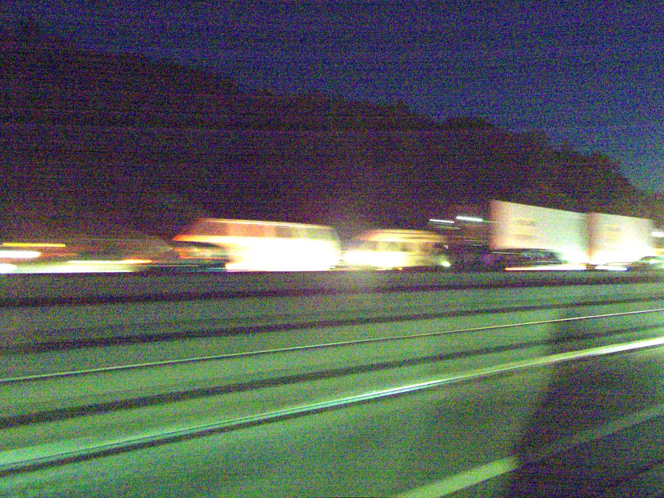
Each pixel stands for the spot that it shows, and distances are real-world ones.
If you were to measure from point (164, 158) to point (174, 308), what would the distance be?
73801mm

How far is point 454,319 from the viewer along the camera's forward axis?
10.1 ft

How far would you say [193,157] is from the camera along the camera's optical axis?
68810mm

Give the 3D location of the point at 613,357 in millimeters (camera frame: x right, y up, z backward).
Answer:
(3287, -1216, -4577)

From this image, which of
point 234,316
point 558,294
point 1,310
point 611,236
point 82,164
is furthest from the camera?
point 82,164

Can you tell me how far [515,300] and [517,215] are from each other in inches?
744

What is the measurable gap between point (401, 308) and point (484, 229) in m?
17.6

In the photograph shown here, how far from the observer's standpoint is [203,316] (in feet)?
7.26

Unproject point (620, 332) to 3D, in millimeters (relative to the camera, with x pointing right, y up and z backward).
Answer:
(3123, -871, -4245)

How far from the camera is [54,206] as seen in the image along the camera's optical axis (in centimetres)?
6173

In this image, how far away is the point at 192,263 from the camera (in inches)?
395

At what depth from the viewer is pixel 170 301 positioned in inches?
89.6

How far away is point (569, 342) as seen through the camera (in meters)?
3.80

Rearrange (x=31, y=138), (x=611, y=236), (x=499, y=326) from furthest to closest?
(x=31, y=138) > (x=611, y=236) > (x=499, y=326)

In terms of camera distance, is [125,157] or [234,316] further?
[125,157]

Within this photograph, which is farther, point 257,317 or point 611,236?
point 611,236

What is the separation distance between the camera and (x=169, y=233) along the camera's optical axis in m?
16.9

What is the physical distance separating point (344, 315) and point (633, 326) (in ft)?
12.6

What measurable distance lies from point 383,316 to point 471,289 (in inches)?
36.8

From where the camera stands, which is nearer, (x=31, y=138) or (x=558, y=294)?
(x=558, y=294)

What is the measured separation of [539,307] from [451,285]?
39.4 inches

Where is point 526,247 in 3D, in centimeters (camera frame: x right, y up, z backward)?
(1015, 9, -2078)

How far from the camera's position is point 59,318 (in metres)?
1.95
